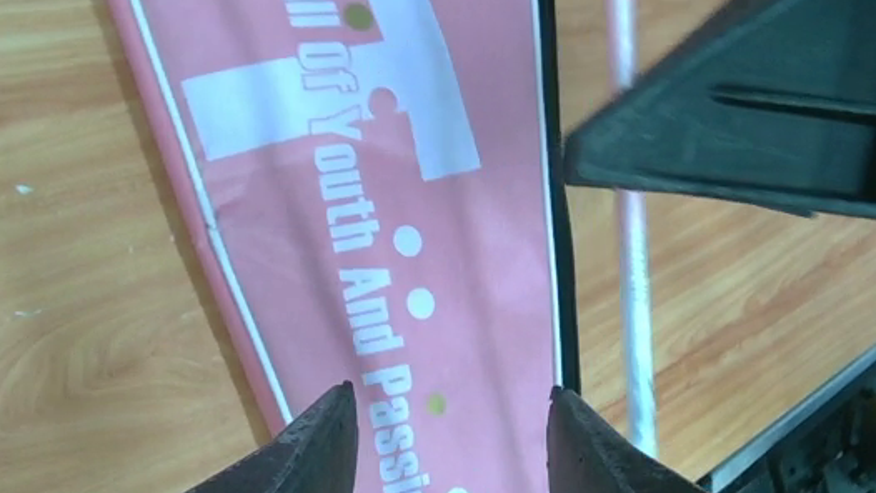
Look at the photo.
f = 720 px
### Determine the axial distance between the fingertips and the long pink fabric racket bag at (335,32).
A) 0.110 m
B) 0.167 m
B

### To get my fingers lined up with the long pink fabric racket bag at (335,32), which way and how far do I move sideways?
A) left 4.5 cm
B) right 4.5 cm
A

